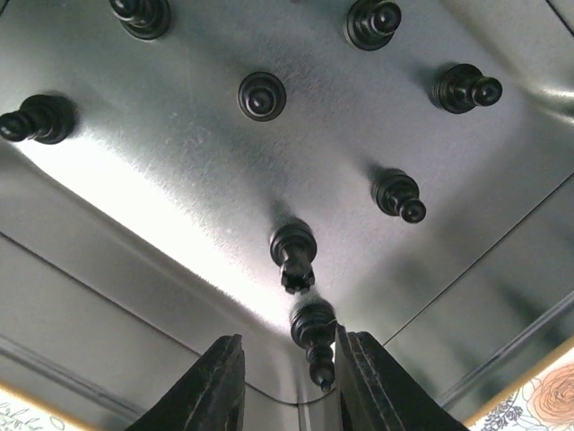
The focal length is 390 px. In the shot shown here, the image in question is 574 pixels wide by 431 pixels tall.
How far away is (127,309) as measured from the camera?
0.155 meters

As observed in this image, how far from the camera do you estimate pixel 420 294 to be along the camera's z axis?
0.159 meters

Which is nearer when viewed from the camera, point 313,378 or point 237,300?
point 313,378

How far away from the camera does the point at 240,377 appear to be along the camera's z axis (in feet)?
0.299

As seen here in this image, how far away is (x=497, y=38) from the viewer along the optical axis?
0.125 metres

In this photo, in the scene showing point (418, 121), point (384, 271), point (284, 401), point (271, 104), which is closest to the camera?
point (271, 104)

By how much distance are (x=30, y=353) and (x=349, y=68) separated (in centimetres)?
13.2

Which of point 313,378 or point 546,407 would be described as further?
point 546,407

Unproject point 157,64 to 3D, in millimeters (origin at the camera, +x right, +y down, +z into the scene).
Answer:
(-42, -48, 124)

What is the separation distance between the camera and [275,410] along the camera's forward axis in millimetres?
173

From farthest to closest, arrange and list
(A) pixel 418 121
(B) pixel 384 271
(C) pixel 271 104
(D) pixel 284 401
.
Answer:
(D) pixel 284 401 → (B) pixel 384 271 → (A) pixel 418 121 → (C) pixel 271 104

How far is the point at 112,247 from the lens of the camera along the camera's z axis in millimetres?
145

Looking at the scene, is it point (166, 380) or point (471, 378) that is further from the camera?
point (166, 380)

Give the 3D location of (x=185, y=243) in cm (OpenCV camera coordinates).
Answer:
(-3.9, 1.1, 14.6)

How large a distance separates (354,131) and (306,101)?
0.020 metres

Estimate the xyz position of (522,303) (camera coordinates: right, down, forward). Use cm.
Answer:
(7.9, 3.0, 12.8)

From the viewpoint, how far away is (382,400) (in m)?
0.062

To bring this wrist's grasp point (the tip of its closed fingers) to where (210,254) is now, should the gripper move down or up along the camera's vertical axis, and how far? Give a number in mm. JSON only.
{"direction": "up", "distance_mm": 20}

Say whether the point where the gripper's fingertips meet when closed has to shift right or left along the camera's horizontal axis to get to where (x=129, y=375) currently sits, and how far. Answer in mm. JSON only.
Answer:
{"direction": "left", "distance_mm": 58}

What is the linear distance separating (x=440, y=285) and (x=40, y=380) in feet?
0.470

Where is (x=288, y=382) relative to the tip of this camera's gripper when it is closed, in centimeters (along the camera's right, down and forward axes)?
(-0.2, 4.0, 7.7)

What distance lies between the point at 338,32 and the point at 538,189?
9.5cm

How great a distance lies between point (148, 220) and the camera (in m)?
0.142

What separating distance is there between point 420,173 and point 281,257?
0.059 m

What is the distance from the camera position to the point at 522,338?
117mm

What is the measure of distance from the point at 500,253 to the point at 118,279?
15.2 centimetres

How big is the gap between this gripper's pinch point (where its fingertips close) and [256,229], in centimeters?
6.0
